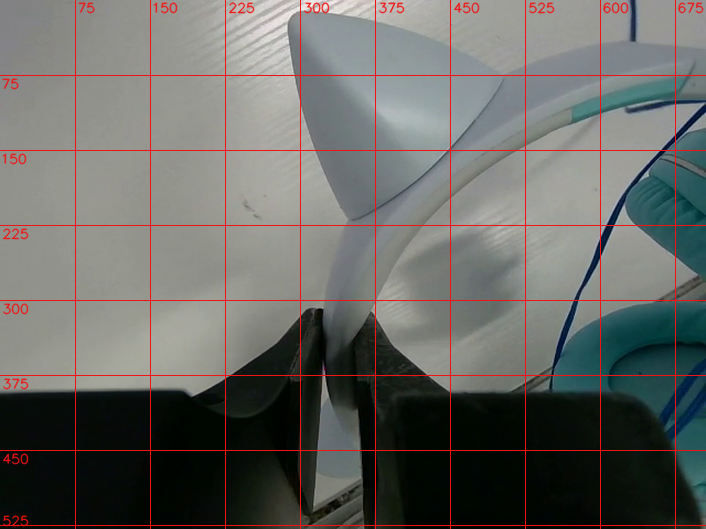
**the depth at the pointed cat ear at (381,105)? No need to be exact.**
4 inches

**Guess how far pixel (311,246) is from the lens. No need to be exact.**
10 inches

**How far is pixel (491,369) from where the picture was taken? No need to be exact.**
11 inches

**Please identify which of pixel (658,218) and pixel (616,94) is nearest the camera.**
pixel (616,94)

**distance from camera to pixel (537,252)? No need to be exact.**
11 inches

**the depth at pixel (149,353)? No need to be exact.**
10 inches

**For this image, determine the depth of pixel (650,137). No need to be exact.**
11 inches

